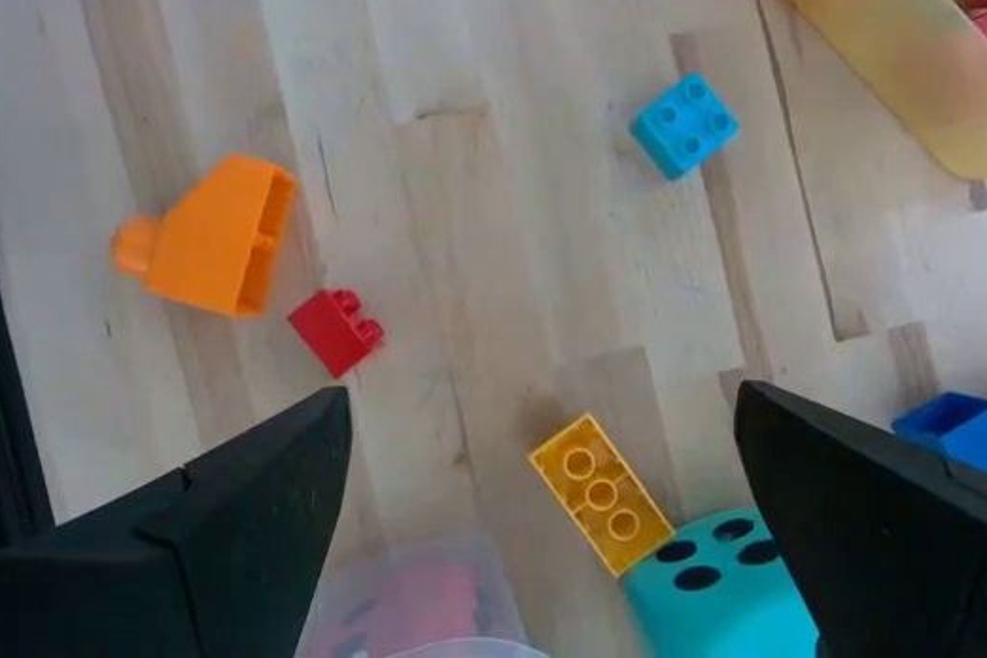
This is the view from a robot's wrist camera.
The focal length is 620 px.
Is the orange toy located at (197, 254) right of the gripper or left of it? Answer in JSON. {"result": "left"}
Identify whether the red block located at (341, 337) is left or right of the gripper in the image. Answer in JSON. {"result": "left"}
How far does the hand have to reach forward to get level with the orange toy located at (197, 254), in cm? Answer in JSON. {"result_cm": 14.0}
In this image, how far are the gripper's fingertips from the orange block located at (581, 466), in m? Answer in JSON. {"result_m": 0.161}
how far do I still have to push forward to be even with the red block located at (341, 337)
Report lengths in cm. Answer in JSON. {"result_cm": 13.1}
